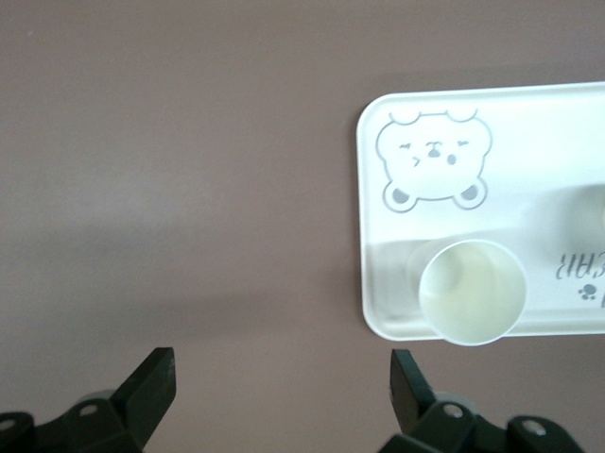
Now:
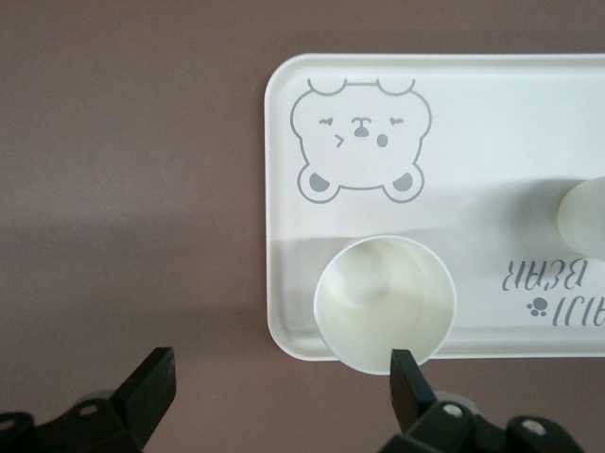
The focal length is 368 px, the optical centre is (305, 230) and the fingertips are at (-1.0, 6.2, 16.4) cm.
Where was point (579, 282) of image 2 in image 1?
out of view
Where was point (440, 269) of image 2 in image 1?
[514, 264]
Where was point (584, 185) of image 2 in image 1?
out of view
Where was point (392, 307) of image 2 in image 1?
[467, 296]
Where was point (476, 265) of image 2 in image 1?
[534, 258]
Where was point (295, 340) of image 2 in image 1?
[384, 324]
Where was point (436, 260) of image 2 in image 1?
[511, 258]
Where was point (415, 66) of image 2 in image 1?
[478, 98]
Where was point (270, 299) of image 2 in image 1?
[365, 292]
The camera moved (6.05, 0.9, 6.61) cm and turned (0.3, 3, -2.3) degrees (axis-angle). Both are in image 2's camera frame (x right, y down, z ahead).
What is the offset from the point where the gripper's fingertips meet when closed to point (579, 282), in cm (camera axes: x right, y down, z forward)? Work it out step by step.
Match in image 1: out of view, so can't triangulate
Estimated depth: about 28.1 cm
Right of the camera: about 21.2 cm
Down from the camera: about 4.0 cm
From the fingertips = (right, down, depth) - fingertips = (21.2, 4.0, 28.1) - (-1.0, 6.2, 16.4) = (22.2, -2.2, 11.7) cm
Between the fingers? no
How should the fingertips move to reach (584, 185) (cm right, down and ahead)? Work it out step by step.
Match in image 1: out of view, so can't triangulate
Estimated depth: about 26.3 cm
Right of the camera: about 20.2 cm
Down from the camera: about -3.3 cm
From the fingertips = (right, down, depth) - fingertips = (20.2, -3.3, 26.3) - (-1.0, 6.2, 16.4) = (21.2, -9.5, 9.9) cm
Between the fingers? no
